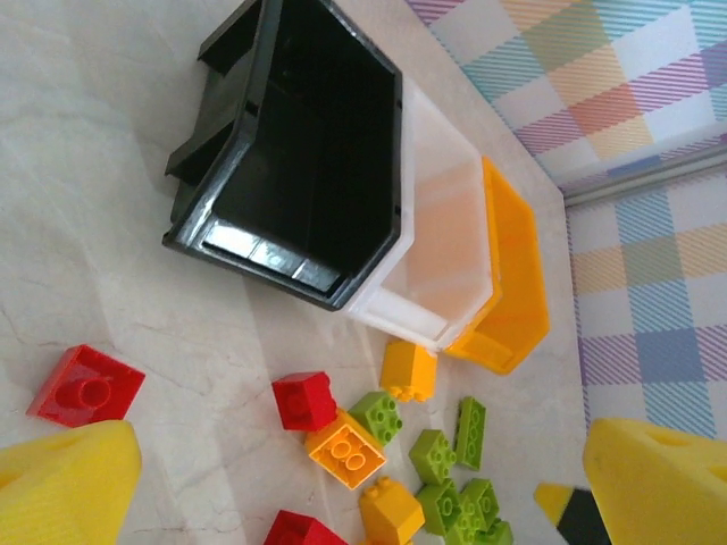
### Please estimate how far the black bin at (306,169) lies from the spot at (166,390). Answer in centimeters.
~18.7 centimeters

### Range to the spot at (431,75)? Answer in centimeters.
~54.6 centimeters

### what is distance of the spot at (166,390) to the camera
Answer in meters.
~0.235 meters

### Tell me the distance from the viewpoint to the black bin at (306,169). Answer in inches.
~13.4 inches

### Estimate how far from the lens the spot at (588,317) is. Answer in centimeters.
~85.1 centimeters

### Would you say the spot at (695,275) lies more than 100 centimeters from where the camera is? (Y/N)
N

